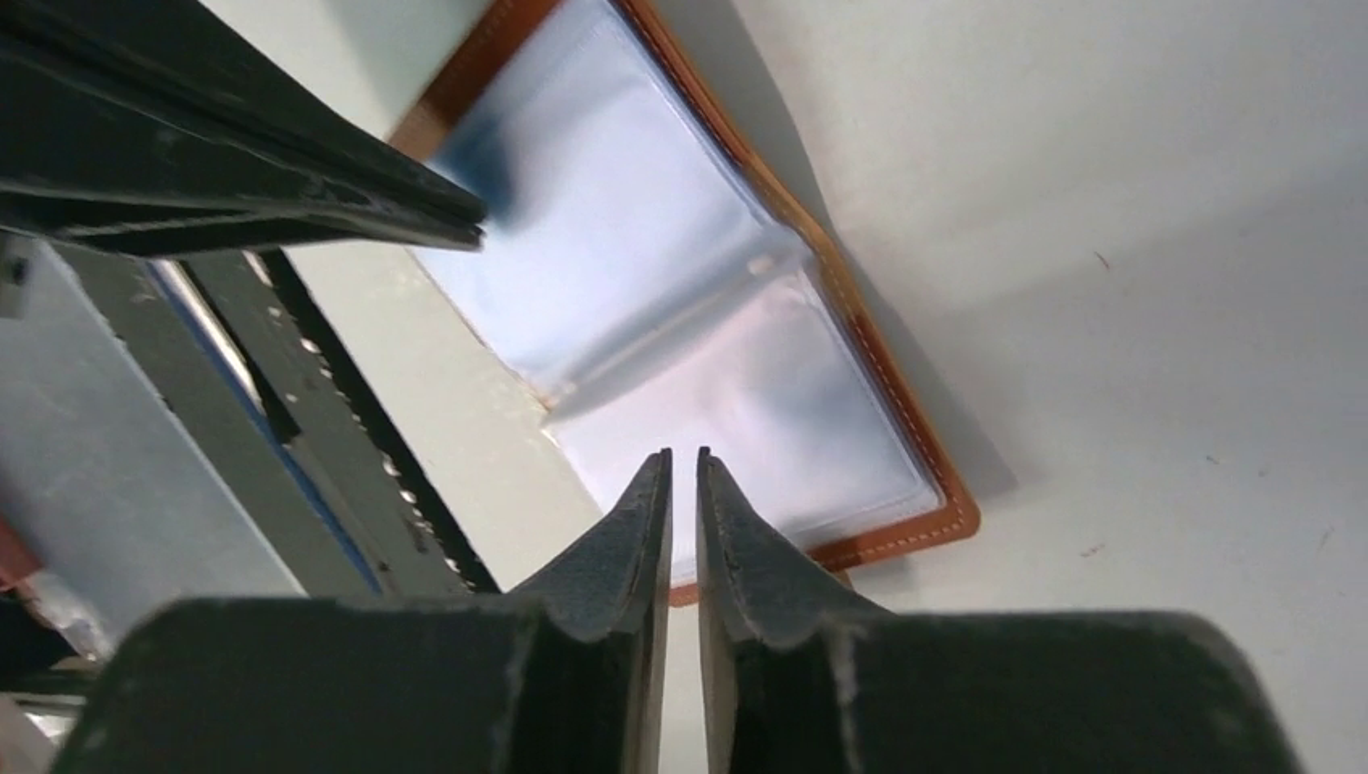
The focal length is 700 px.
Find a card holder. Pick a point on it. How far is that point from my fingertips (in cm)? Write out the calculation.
Where the fingertips would meet: pixel (682, 466), depth ≈ 14.9 cm
Card holder: pixel (657, 294), depth ≈ 16.5 cm
Forward = object depth - fingertip depth = 16.5 - 14.9 = 1.6 cm
Right of the fingertips ≈ -0.6 cm
Down from the fingertips ≈ -3.9 cm
Distance = sqrt(forward^2 + right^2 + down^2) = sqrt(1.6^2 + (-0.6)^2 + (-3.9)^2) = 4.3 cm
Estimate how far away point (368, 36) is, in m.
0.181
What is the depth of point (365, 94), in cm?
19.0
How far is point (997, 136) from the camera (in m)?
0.131
